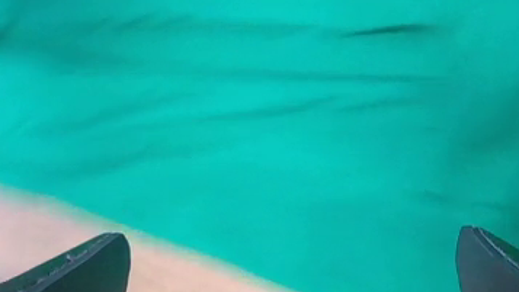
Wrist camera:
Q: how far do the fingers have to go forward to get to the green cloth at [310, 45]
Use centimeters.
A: 15.8 centimeters
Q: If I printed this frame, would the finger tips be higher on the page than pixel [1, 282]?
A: yes
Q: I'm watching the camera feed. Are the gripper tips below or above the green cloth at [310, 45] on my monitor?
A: below
